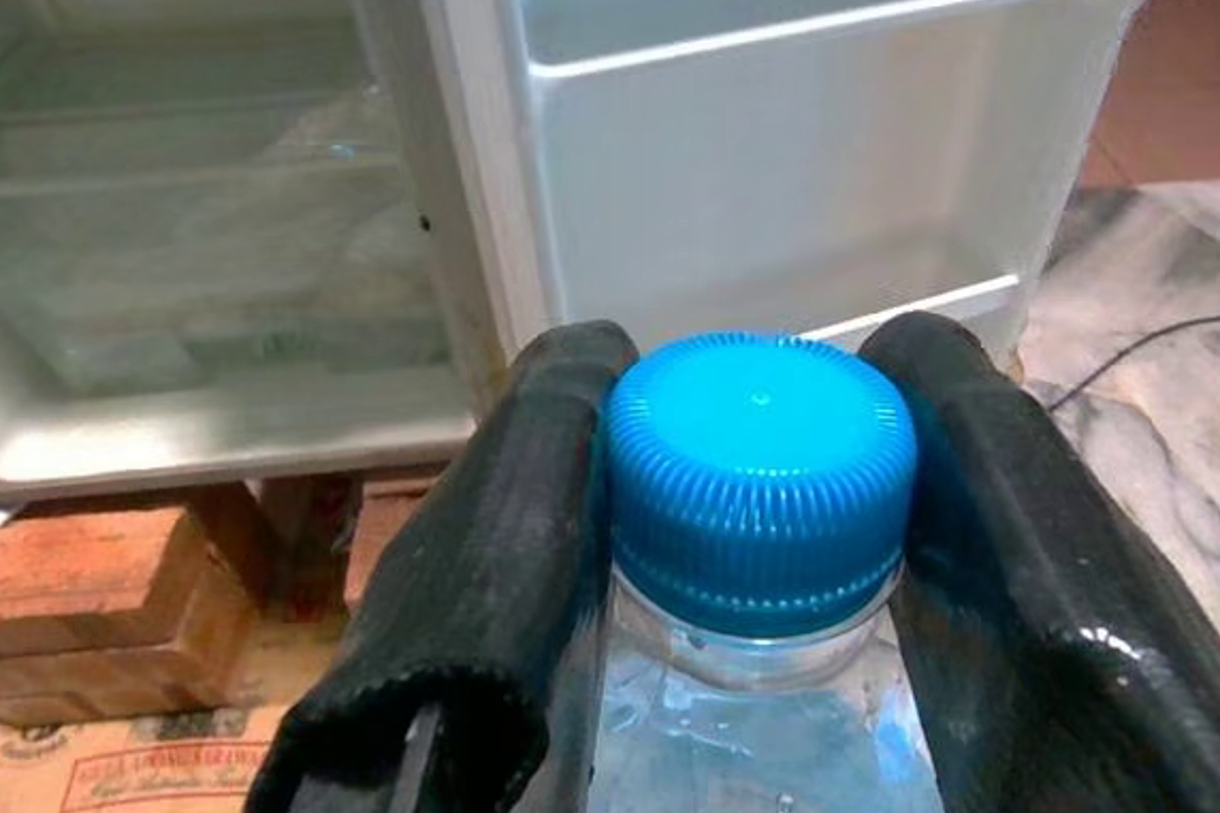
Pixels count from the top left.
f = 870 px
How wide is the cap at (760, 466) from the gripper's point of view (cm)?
around 2.5 cm
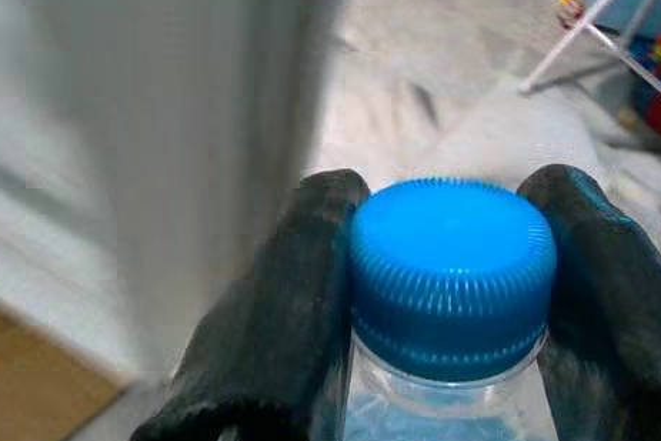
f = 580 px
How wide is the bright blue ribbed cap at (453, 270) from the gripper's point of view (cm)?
around 2.5 cm
